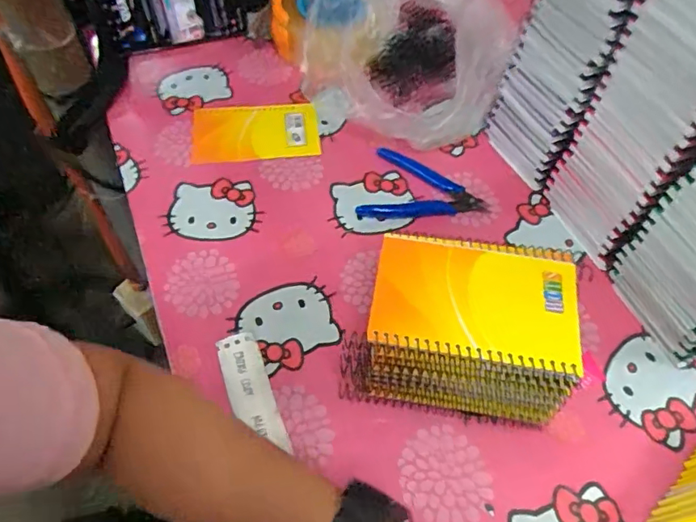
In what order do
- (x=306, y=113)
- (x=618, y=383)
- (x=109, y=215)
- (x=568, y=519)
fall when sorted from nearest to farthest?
(x=568, y=519) → (x=618, y=383) → (x=306, y=113) → (x=109, y=215)

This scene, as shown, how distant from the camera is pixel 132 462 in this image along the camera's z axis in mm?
319

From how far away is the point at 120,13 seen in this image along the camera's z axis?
0.590m

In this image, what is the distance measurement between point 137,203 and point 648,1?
447 millimetres

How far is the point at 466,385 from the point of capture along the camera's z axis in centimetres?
35.3

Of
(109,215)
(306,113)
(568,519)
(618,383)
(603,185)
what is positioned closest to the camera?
(568,519)

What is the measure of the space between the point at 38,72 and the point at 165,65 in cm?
13.3

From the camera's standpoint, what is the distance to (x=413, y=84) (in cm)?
61.0

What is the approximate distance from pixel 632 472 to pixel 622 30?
12.49 inches

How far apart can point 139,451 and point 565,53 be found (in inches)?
17.42

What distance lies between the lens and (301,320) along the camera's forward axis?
0.434 metres

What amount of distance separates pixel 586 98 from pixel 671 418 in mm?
261

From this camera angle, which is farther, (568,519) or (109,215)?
(109,215)

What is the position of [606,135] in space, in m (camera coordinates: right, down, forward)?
(0.211, -0.103, 0.427)

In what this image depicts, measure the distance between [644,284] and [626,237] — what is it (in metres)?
0.042

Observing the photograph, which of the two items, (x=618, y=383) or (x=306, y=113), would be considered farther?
(x=306, y=113)

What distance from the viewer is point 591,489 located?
363 mm

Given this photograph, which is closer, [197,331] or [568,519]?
[568,519]

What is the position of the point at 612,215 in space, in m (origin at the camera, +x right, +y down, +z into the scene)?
(0.223, -0.038, 0.441)

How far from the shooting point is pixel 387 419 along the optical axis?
1.268ft

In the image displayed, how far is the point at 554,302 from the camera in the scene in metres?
0.339

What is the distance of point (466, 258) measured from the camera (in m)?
0.357

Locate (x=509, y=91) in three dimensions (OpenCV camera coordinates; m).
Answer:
(0.158, -0.165, 0.510)
